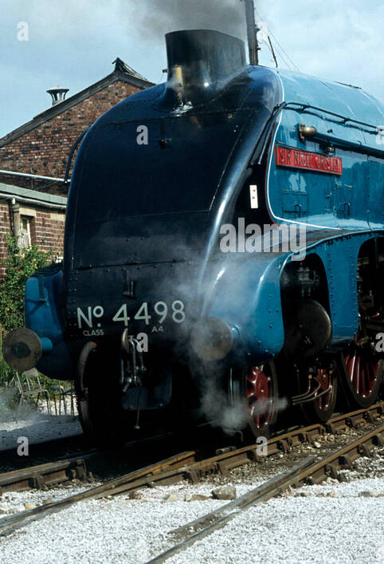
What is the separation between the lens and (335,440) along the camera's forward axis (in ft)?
33.4

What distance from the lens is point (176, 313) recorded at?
28.6 ft

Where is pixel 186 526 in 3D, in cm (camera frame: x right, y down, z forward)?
(-4, 156, 671)

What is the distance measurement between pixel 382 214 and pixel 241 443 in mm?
3395

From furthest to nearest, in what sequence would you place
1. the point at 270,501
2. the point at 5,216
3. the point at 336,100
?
the point at 5,216
the point at 336,100
the point at 270,501

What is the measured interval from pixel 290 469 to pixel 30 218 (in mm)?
12148

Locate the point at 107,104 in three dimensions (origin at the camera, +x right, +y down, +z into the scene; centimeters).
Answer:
(-252, -535, 3169)

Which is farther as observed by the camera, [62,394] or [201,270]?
[62,394]

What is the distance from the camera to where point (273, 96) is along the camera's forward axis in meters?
9.49

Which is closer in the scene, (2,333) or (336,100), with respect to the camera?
(336,100)

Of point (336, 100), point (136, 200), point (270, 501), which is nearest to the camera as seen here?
point (270, 501)

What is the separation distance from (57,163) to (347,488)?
2481 centimetres

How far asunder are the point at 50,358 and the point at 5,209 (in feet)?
31.9

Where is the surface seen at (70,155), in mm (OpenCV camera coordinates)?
(-1201, -1258, 10482)

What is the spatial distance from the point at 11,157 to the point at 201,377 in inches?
981

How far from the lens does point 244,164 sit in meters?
9.11

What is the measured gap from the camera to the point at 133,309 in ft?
29.5

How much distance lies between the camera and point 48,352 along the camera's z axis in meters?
9.43

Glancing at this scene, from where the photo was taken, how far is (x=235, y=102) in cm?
949

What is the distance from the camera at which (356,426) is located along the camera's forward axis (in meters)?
10.9

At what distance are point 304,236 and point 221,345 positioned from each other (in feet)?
5.52

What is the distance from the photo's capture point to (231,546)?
20.1ft
